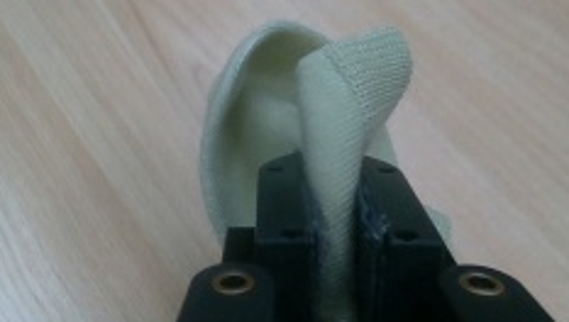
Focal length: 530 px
The real-world distance between the spot at (155,247) and the spot at (533,215) is approximately 12.1cm.
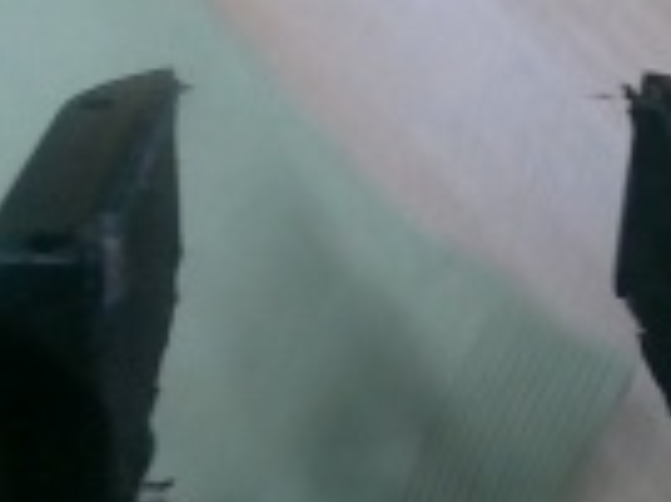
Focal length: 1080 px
The real-world distance between the spot at (569,454) and the spot at (310,400) is approximately 3.5cm.
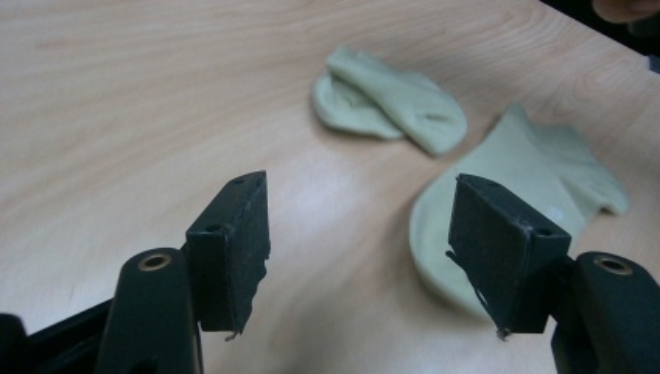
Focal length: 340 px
The real-world distance between the spot at (140,239) and the spot at (123,63) is approximately 12.9cm.
